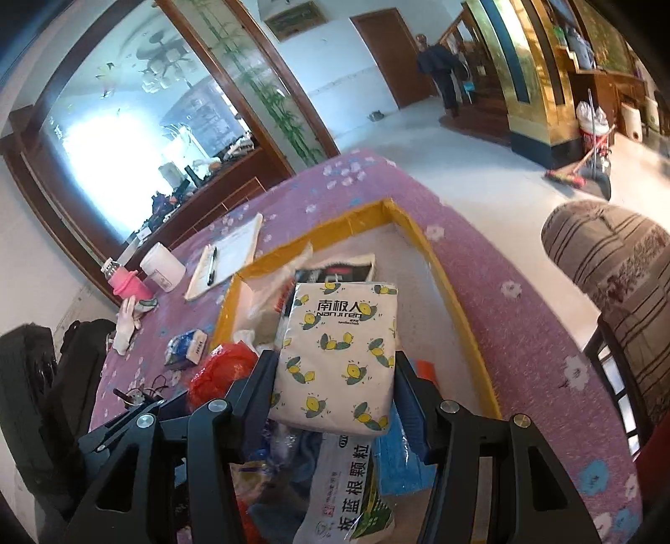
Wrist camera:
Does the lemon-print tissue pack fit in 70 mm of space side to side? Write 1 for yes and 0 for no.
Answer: 1
